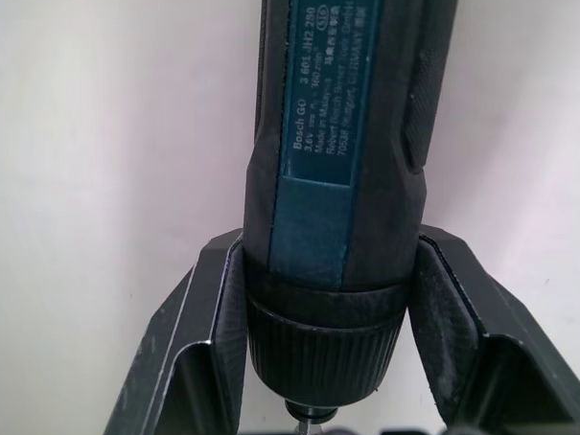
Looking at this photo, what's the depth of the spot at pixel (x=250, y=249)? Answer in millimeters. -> Approx. 78 mm.
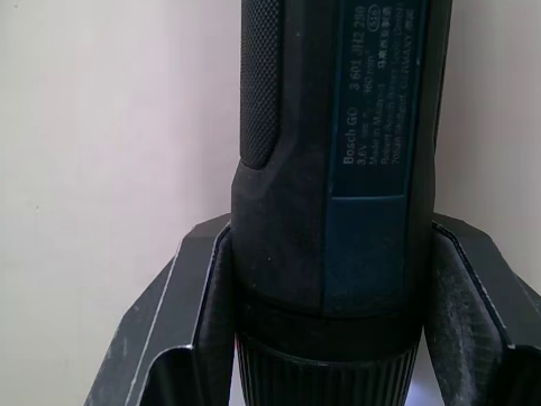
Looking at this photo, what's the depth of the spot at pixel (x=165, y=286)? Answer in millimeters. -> Approx. 70 mm.
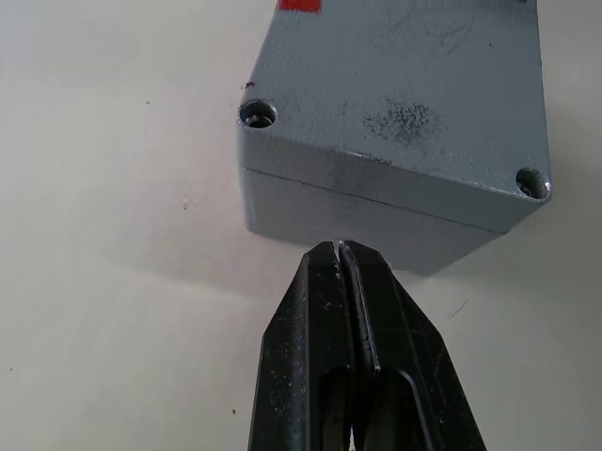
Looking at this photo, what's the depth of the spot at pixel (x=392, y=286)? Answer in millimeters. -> Approx. 75 mm.
